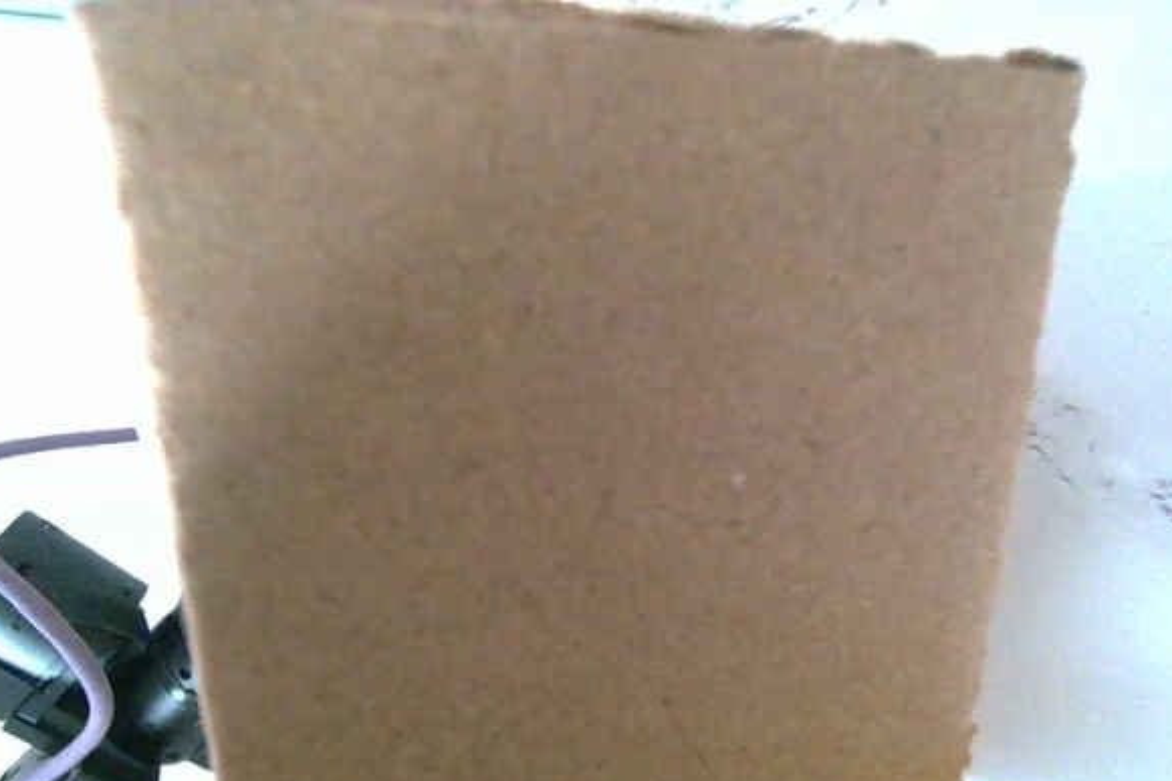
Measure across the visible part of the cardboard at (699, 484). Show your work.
Physical size ≈ 5.5 cm
Opposite edges: (172, 484), (1009, 484)
Size in the image = 1009 − 172 = 837 px
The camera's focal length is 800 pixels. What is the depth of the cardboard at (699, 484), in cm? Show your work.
Distance from the camera = focal length × physical size ÷ size in the image = 800 × 5.5 ÷ 837 = 5.3 cm
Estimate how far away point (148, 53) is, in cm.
4.0
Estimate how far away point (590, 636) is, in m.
0.054
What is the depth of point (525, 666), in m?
0.053
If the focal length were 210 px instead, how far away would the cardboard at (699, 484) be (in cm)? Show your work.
Distance from the camera = focal length × physical size ÷ size in the image = 210 × 5.5 ÷ 837 = 1.4 cm
